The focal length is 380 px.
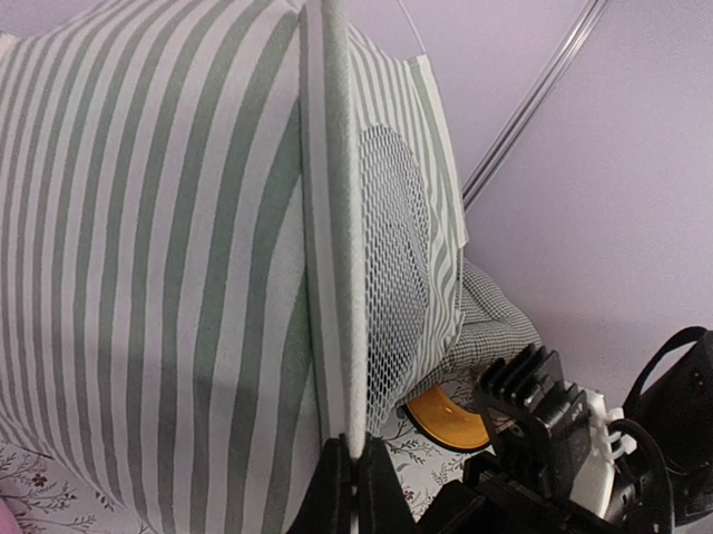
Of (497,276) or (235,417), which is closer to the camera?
(235,417)

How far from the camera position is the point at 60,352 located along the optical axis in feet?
0.33

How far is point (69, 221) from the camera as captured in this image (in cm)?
9.6

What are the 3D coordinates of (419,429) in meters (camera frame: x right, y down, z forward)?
(0.092, 0.233, 0.486)

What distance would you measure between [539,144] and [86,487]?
950mm

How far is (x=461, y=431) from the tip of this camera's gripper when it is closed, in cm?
46.0

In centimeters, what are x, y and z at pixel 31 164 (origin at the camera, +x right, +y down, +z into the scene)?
(-10.7, -3.3, 9.3)

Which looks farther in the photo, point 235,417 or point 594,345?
point 594,345

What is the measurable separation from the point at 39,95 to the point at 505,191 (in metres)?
0.87

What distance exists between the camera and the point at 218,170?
3.41 inches

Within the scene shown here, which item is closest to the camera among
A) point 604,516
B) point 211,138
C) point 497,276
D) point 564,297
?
point 211,138

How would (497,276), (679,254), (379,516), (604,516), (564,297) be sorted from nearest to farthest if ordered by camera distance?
(379,516) → (604,516) → (679,254) → (564,297) → (497,276)

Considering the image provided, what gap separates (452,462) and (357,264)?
0.51 metres

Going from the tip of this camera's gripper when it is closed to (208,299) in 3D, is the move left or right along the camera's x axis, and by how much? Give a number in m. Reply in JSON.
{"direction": "left", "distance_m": 0.037}

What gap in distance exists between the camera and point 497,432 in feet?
0.42

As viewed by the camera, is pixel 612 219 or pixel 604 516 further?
pixel 612 219

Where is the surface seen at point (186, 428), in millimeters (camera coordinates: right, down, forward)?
(-49, 49, 98)

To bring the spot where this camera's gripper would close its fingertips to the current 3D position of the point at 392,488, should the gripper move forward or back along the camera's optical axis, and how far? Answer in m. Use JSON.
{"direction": "back", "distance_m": 0.026}

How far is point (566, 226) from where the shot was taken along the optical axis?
2.304ft

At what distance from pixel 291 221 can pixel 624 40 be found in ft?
2.79

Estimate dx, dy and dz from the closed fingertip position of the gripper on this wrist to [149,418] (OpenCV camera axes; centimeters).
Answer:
(-6.4, -0.3, 0.7)

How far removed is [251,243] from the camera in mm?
86

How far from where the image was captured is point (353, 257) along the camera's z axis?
0.06 meters

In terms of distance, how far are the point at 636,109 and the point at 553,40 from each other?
22.2cm

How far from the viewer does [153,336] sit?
0.316 ft

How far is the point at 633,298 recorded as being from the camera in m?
0.59

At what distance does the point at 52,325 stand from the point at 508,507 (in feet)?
0.65
